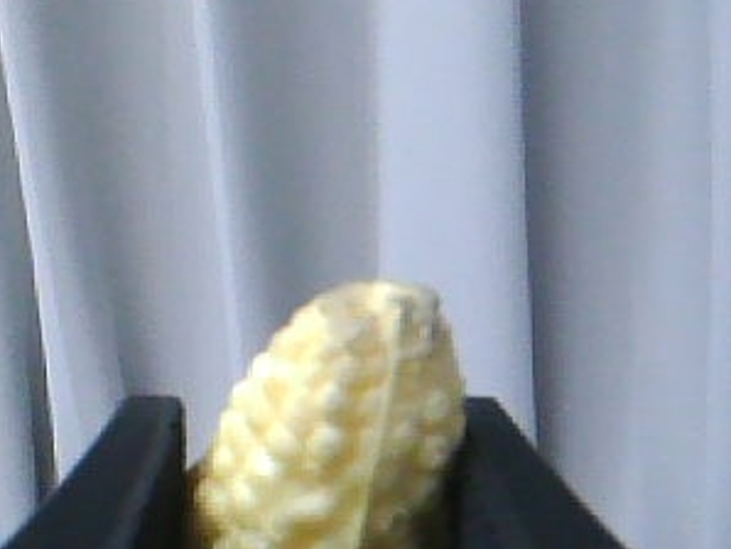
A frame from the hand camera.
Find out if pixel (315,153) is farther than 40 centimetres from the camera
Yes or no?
yes
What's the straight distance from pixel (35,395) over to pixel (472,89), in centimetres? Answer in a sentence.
As the crow flies, pixel (35,395) to pixel (472,89) is 39.6 centimetres.
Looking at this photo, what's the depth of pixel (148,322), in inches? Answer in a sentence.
The camera is separated from pixel (148,322) by 30.3 inches.
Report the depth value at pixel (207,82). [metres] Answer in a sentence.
Pixel (207,82) has a depth from the camera of 0.656 metres.
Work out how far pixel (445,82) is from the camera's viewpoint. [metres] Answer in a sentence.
In this image, the depth of pixel (445,82) is roughly 0.621 metres.
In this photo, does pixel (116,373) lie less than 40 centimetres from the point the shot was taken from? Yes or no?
no
